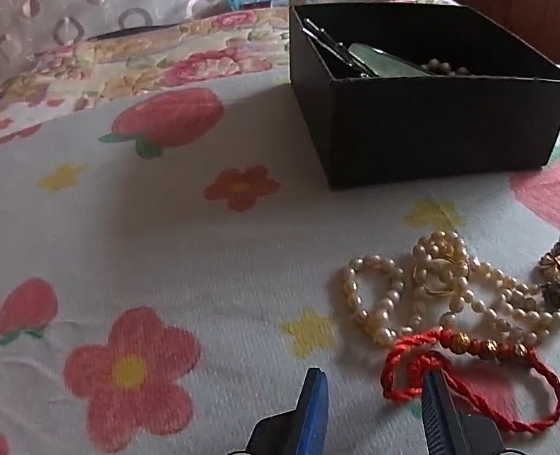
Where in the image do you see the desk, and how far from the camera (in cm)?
(235, 243), 18.5 cm

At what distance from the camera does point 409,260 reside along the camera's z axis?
0.552ft

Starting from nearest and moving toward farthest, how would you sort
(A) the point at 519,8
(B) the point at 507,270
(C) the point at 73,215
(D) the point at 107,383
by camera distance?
(D) the point at 107,383
(B) the point at 507,270
(C) the point at 73,215
(A) the point at 519,8

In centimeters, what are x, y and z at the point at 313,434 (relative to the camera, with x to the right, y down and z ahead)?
(0.6, 4.7, 9.1)

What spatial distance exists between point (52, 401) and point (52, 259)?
7.4 cm

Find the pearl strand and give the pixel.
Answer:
(448, 293)

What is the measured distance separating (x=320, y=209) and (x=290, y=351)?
0.07 m

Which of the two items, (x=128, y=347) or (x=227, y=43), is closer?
(x=128, y=347)

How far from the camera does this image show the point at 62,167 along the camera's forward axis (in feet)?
0.81

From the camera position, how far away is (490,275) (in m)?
0.16

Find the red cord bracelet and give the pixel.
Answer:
[470, 379]

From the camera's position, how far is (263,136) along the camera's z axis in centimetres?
24.5

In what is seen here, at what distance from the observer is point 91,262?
185 mm

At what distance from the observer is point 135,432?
0.418 ft

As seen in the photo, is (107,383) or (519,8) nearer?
(107,383)

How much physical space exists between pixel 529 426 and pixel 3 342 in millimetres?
206

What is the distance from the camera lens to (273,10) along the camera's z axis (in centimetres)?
127.4

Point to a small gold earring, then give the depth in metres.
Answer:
(556, 263), 0.155 metres

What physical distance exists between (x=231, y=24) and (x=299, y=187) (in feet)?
3.87

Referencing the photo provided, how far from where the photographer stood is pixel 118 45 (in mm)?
1188

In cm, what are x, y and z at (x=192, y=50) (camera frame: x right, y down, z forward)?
(-25.7, -48.3, 112.3)
